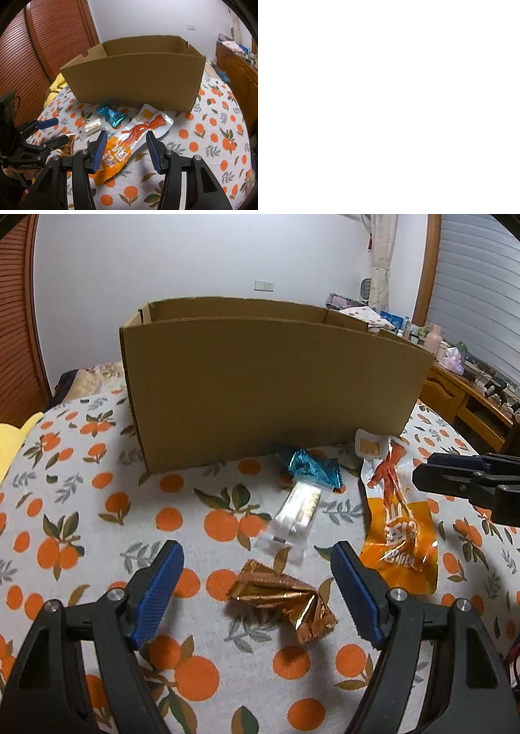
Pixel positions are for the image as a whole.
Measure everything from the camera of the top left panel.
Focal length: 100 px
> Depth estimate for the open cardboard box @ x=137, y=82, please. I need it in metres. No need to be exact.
I'd estimate 0.17 m.
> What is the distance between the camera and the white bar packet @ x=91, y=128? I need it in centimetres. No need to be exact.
Looks like 19 cm.
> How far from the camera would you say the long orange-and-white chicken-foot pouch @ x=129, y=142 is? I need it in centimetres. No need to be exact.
The depth is 16 cm.
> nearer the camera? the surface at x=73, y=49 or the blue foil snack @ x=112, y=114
I'd say the blue foil snack @ x=112, y=114.
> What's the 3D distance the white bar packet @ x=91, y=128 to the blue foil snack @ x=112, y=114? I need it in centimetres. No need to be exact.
About 5 cm apart.
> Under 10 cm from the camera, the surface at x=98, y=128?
No.
